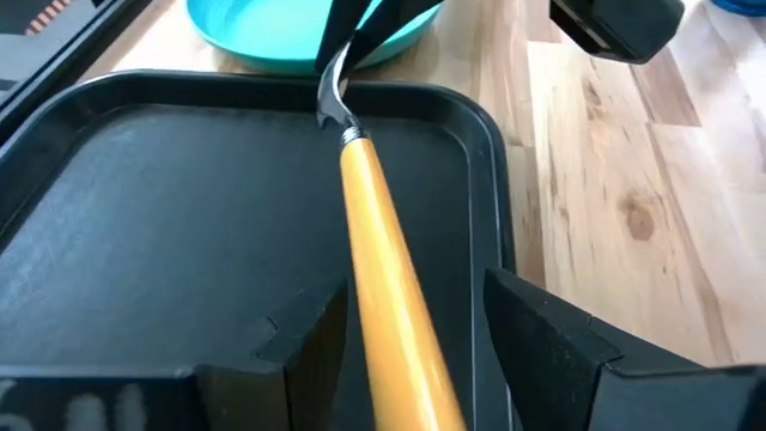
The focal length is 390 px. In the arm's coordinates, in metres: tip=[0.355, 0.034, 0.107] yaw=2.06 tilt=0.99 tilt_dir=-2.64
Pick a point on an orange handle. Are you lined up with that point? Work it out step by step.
Orange handle: pixel (389, 287)
Where the gripper would land if it went straight down: (411, 388)
Error right in the picture ~ -0.008 m
Error up in the picture ~ -0.014 m (measured in the arm's xy plane; from this camera angle, the point appears above the landing spot)
Picture right, in the arm's axes = (cos(yaw), sin(yaw)) = (cos(2.06), sin(2.06)) = (-0.470, 0.883)
Picture up, in the arm's axes = (-sin(yaw), cos(yaw)) = (-0.883, -0.470)
Move = error right * picture right + error up * picture up = -0.008 * (-0.470, 0.883) + (-0.014) * (-0.883, -0.470) = (0.016, 0.000) m
New position = tip + move = (0.355, 0.034) + (0.016, 0.000) = (0.371, 0.034) m
Length of the move = sqrt(0.016**2 + 0.000**2) = 0.016 m
Lined up (within 0.02 m)? 0.016 < 0.02, so yes
